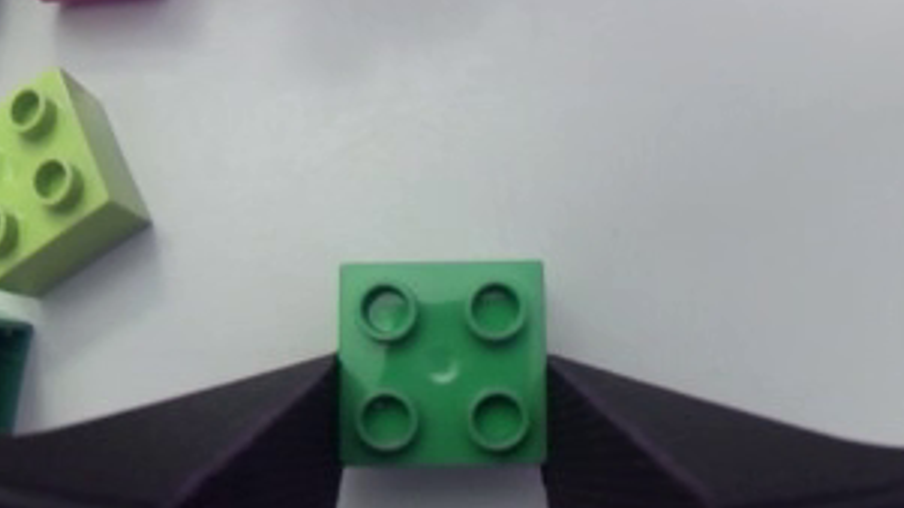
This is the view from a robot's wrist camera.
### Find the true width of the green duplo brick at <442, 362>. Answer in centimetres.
About 3.2 centimetres.

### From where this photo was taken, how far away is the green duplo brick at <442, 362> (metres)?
The depth is 0.101 metres.

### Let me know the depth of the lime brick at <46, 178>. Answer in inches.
Somewhere near 4.3 inches.

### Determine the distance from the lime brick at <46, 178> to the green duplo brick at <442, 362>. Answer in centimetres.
The distance is about 7.7 centimetres.

